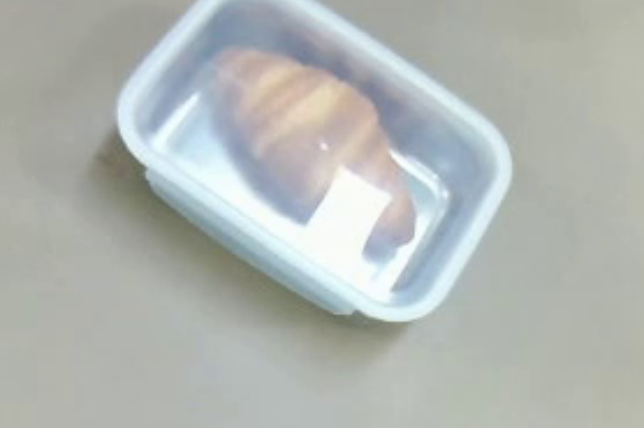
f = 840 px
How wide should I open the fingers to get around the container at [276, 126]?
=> 13.8 centimeters
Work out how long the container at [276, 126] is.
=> 19.5 centimeters
